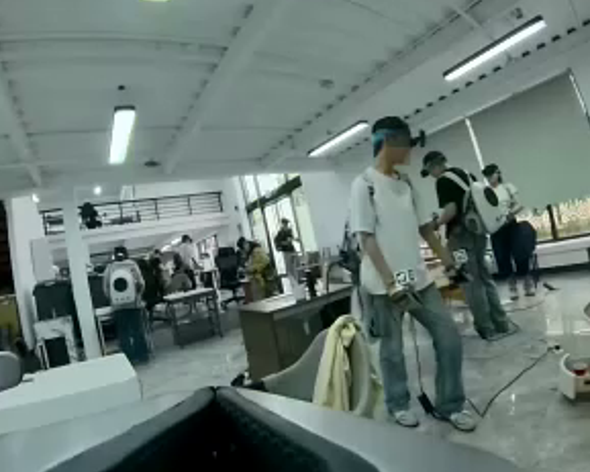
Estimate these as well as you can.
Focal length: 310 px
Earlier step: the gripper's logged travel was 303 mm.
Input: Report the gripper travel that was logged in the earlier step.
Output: The logged gripper travel was 303 mm.
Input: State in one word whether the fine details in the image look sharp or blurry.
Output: Blurry
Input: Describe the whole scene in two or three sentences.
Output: Several people stand around a large, bright room with a white ceiling and strip lights, and some wear caps and backpacks. A person in a white T-shirt and jeans stands near a chair with a pale yellow cloth-like item draped over it. Desks, more people and a railed upper level can be seen in the background.
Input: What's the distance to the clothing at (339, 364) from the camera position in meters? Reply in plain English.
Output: Its depth is about 0.95 metres.
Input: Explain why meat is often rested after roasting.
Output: Resting lets the juices settle back through the meat, so less is lost when it is cut.
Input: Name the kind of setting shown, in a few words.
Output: A large indoor workspace
